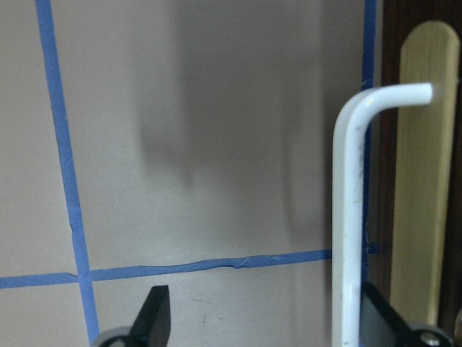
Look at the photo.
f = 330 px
Does the white handle lie on the left-hand or right-hand side of the gripper?
A) left
B) right
Answer:
B) right
Along the approach direction, how far is the white handle past the fingertips?
Answer:
0.01 m
Please report the up or down distance, in the wrist camera image, between the gripper's pointing line and the white handle.
A) down: 0.09 m
B) up: 0.09 m
Answer:
B) up: 0.09 m
